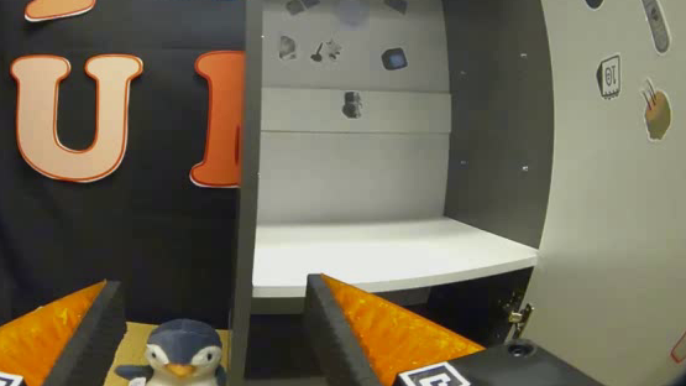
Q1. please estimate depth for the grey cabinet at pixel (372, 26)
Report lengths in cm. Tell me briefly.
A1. Around 61.9cm.

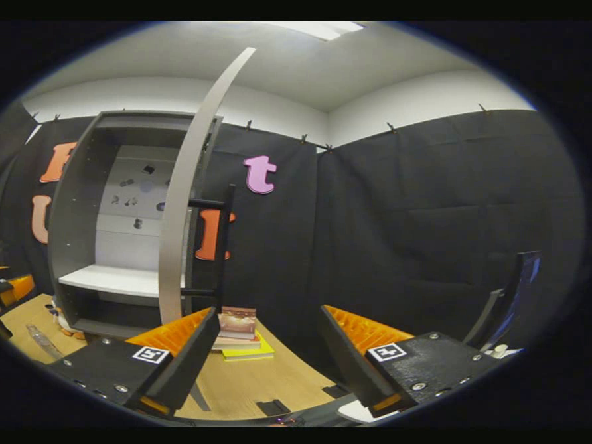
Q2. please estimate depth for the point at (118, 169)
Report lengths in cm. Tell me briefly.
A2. Around 62.9cm.

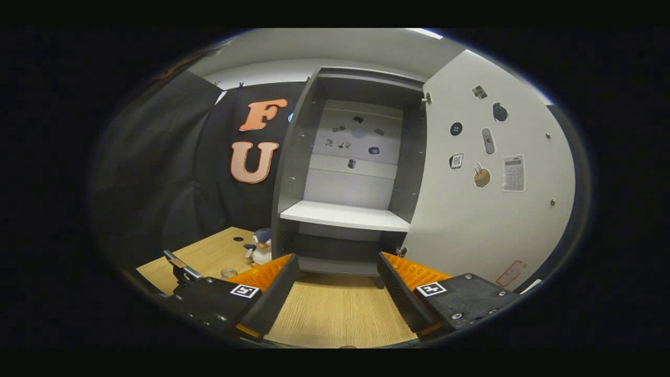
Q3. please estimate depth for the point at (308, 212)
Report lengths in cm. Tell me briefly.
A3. Around 55.1cm.

